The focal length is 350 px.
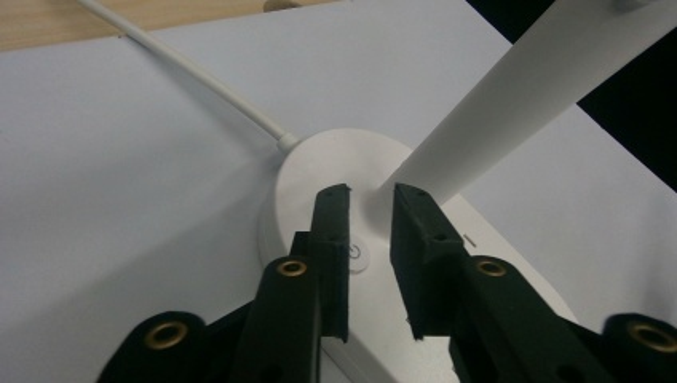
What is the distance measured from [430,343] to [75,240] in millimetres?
137

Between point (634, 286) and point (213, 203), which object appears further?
point (634, 286)

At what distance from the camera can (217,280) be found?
0.460 feet

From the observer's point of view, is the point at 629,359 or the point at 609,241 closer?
the point at 629,359

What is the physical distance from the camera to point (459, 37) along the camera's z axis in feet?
1.159

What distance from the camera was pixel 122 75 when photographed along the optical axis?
171mm

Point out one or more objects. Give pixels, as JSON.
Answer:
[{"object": "round power button", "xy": [356, 254]}]

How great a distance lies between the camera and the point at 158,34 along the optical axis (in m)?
0.194

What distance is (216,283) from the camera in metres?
0.139

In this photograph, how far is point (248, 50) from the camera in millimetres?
217

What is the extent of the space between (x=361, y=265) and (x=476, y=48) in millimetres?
316

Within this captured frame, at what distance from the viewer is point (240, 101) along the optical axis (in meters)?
0.175

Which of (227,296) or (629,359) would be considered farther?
(227,296)

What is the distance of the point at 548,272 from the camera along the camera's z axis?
0.225m

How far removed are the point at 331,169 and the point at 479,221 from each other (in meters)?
0.083

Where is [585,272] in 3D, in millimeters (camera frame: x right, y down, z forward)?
(173, 56, 241)

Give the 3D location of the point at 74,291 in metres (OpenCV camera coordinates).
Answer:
(-0.092, 0.034, 0.119)

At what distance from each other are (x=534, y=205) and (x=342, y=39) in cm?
19.2
